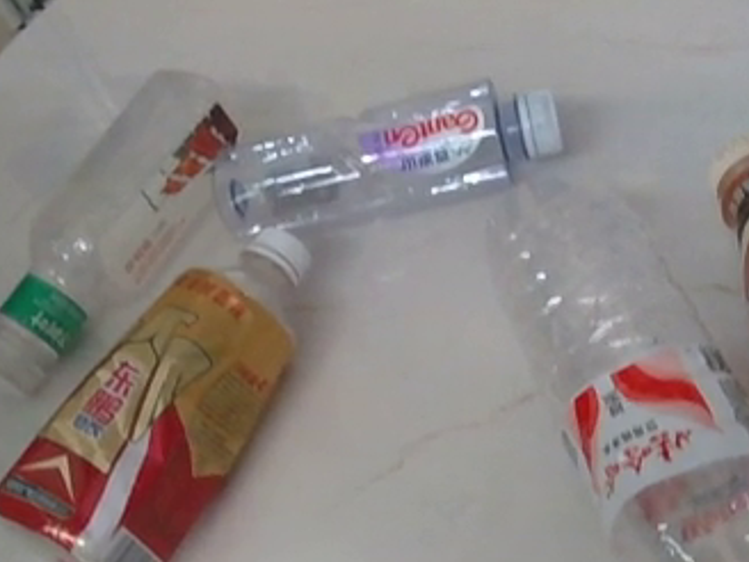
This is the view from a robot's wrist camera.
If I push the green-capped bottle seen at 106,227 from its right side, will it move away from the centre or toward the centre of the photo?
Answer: away from the centre
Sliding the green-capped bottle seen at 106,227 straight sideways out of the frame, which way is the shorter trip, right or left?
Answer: left
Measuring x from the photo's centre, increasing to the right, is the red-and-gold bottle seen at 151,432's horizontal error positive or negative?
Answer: negative
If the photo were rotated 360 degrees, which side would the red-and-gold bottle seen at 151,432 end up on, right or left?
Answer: left
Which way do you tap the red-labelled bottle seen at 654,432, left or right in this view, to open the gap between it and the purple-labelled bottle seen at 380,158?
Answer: right
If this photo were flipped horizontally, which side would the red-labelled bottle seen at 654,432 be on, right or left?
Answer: left
